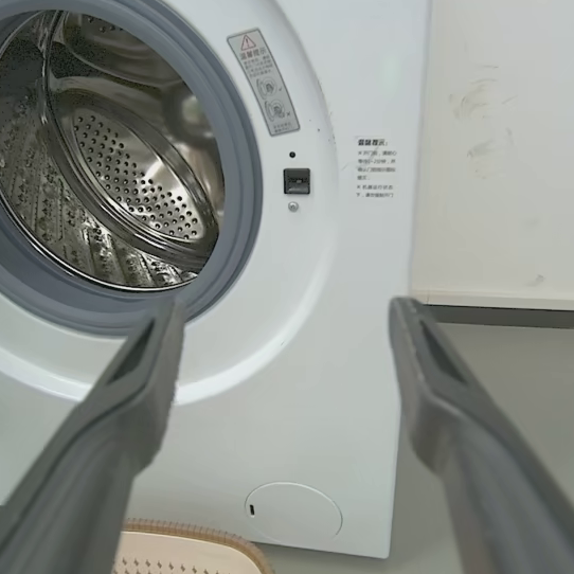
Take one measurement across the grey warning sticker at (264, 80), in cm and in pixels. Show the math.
True size ≈ 8.3 cm
Endpoints: (242, 31), (288, 133)
Size in the image = √((288 - 242)² + (133 - 31)²) = 112 px
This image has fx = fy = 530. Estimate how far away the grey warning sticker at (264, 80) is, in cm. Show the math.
Distance from the camera = focal length · true size / size in the image = 530 · 8.3 / 112 = 39.3 cm
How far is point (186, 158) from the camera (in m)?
0.854
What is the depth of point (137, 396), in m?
0.091
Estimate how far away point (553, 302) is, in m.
1.054
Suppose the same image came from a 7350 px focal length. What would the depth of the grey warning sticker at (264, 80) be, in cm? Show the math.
Distance from the camera = focal length · true size / size in the image = 7350 · 8.3 / 112 = 544.7 cm
